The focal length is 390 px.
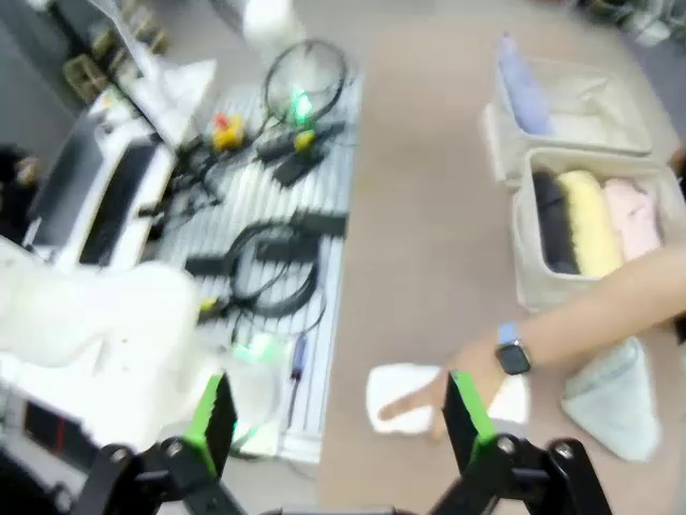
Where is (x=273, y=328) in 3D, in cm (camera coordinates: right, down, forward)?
(-14.4, 12.9, 78.7)

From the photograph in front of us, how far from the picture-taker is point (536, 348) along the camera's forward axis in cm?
38.4

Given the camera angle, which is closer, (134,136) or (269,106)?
(269,106)

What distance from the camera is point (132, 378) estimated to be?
15.13 inches

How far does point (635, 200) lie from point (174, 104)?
113.4 centimetres

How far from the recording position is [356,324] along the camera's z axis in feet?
1.993

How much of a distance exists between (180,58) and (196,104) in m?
2.191

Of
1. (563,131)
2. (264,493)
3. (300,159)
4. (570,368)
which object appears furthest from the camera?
(264,493)

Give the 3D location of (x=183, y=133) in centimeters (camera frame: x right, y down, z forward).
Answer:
(-46.0, -38.3, 100.9)

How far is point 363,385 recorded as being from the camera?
1.860 ft

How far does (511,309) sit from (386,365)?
8.67 inches

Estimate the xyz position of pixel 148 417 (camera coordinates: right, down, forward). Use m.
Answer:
(-0.224, 0.173, 0.383)

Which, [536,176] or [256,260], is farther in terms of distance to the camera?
[256,260]

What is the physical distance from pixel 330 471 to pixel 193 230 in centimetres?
68.1

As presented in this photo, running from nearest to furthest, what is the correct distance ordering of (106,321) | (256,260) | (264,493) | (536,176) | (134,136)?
(106,321), (536,176), (256,260), (134,136), (264,493)

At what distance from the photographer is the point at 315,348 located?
2.473 ft

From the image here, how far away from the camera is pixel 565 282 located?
43.9 cm

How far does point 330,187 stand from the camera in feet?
2.989

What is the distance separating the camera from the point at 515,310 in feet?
1.850

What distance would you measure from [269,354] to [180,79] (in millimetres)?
973

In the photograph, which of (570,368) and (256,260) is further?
(256,260)

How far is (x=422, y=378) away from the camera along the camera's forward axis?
499 mm

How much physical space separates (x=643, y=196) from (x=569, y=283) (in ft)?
0.863
